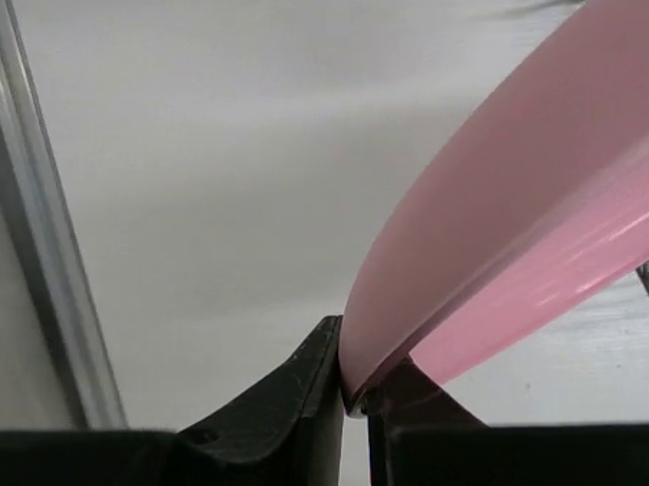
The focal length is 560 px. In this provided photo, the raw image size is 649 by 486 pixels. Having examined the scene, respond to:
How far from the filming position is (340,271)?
0.416m

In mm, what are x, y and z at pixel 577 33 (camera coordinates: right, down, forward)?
(34, -28, 74)

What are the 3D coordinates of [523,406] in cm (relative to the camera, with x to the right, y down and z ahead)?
(15.8, 13.0, 43.1)

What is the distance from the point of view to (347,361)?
0.110 m

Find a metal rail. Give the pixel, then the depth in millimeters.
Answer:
[20, 203], 430 millimeters

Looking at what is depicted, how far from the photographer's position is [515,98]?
0.261 feet

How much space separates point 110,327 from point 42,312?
0.054 m

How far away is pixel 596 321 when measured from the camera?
0.408 metres

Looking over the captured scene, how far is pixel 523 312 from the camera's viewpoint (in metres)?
0.198

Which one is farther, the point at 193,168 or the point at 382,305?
the point at 193,168

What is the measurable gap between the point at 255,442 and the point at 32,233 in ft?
1.374

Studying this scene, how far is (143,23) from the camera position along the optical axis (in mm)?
385

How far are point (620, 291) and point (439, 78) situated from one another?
0.206 metres

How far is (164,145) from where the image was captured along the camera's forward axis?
0.405 meters

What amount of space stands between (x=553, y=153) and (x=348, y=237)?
33.6cm

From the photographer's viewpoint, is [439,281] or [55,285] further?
[55,285]

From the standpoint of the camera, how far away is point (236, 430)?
76 mm
